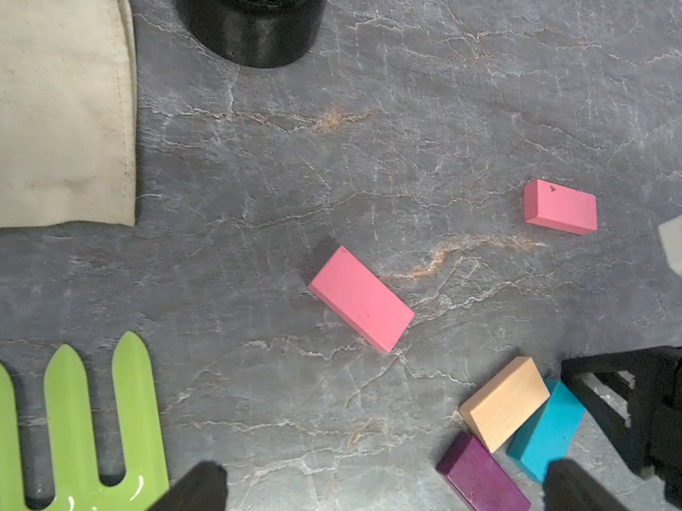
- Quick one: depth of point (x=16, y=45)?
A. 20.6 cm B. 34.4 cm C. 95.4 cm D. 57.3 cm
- A
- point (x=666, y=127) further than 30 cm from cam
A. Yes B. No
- A
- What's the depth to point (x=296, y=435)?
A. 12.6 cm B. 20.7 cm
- B
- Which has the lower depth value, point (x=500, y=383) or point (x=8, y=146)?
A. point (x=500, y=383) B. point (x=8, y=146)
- B
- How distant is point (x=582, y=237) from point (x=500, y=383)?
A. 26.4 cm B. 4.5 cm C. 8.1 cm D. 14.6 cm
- D
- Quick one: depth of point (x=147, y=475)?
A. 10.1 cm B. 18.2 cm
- B
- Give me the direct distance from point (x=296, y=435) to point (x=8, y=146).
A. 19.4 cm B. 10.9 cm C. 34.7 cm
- A
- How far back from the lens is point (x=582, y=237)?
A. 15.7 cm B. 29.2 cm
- B
